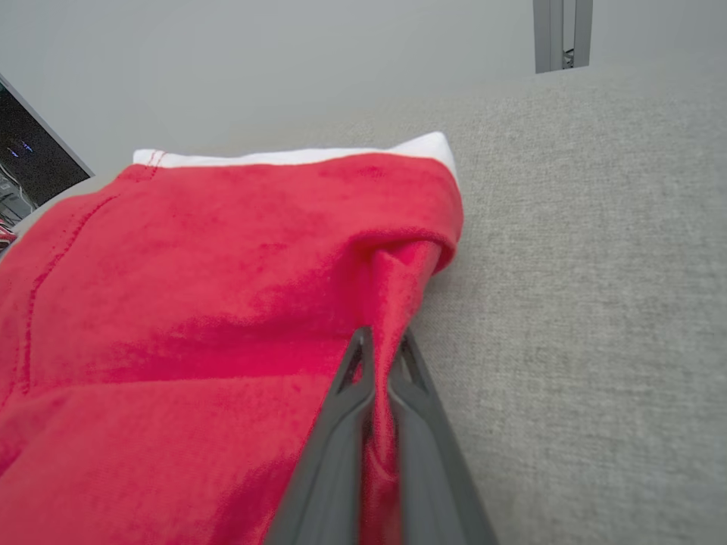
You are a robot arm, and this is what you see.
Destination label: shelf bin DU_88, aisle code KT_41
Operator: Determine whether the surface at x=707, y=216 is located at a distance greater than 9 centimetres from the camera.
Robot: Yes.
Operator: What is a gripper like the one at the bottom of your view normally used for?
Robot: Grasping and holding objects
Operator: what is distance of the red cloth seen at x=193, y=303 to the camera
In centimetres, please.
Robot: 11.0 centimetres.
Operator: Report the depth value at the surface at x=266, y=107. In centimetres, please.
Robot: 65.4 centimetres.
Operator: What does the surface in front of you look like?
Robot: It is a flat grey surface with a woven, fabric-like texture.
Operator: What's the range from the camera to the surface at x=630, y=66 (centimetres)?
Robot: 21.5 centimetres.
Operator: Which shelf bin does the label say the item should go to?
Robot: The label says it should go to shelf bin DU_88.
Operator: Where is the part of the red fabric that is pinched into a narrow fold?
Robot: It is between the two grey fingers of your gripper.
